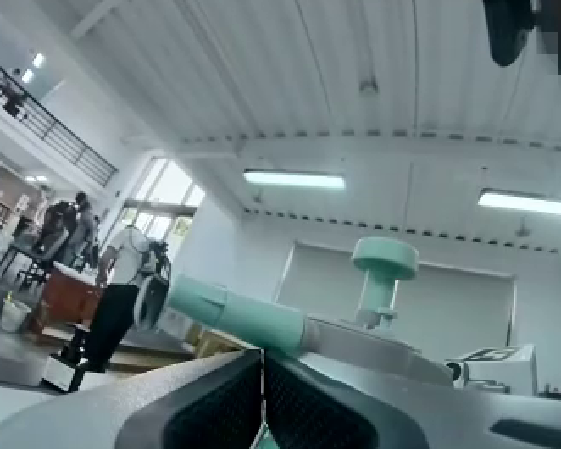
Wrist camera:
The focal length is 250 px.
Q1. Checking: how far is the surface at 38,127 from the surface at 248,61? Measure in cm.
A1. The direct distance between the surface at 38,127 and the surface at 248,61 works out to 685.4 cm.

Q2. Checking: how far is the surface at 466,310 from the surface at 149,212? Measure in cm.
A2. The direct distance between the surface at 466,310 and the surface at 149,212 works out to 661.9 cm.

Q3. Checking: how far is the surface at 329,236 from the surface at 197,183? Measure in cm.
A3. The direct distance between the surface at 329,236 and the surface at 197,183 works out to 224.4 cm.

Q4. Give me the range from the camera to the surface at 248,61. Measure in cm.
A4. Seen from the camera, the surface at 248,61 lies at a depth of 192.3 cm.

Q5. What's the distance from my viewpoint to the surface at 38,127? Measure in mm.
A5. The depth of the surface at 38,127 is 4814 mm.

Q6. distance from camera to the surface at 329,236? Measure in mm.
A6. Measured from the camera, the surface at 329,236 is 4128 mm away.

